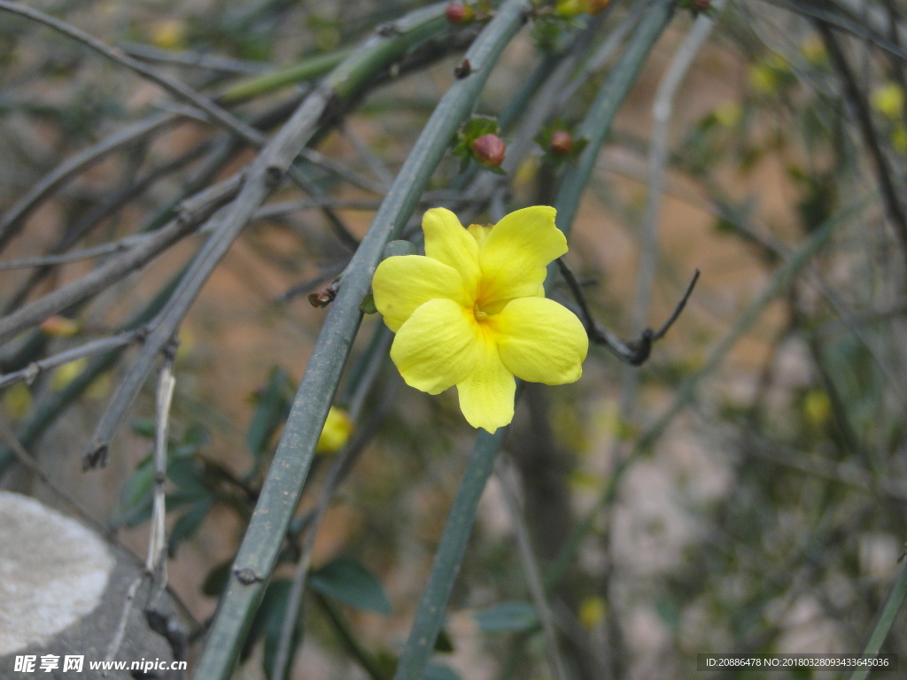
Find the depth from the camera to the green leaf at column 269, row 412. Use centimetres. 23.7
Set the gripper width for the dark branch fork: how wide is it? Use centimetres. 2.2
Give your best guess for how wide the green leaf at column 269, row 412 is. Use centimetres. 0.8
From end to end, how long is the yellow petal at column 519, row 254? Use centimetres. 2.1
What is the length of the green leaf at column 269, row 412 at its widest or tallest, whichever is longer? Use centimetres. 2.3
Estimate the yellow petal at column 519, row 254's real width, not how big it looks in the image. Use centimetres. 1.2
